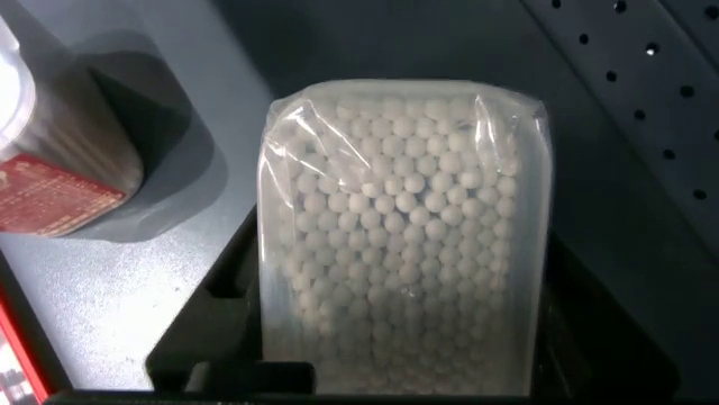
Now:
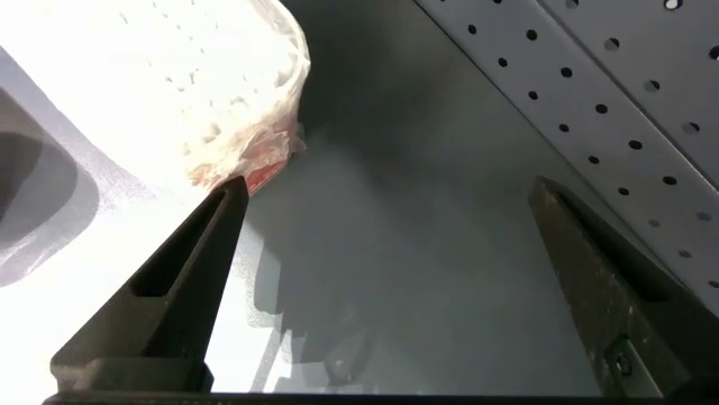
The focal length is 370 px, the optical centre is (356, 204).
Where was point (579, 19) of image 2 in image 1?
out of view
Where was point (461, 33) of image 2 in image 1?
[598, 76]
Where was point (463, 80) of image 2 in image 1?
[591, 124]
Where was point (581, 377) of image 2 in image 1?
out of view
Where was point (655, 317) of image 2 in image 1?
on the gripper
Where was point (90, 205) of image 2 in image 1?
[220, 181]
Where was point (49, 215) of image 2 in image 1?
[185, 185]
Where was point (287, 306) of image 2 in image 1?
hidden
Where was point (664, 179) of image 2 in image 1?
out of view
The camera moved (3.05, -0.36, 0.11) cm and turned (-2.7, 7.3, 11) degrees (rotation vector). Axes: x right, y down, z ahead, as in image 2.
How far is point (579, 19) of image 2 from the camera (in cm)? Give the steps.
In image 1: out of view, so can't triangulate
Depth by eye ~ 16.6 cm
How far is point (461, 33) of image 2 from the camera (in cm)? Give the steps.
In image 1: (598, 76)
Lens distortion: small
With the camera's turn undone = (598, 76) rotated by (2.7, -7.3, -11) degrees = (511, 28)
Parallax in x = 511 - 461 = 50 px
Pixels from centre = 511 - 356 = 155 px
Depth = (focal length * move right - pixels from centre * move ahead) / parallax = (370 * 3.05 - 155 * 0.11) / 50 = (1128.5 - 17.05) / 50 = 1111.45 / 50 = 22.2 cm
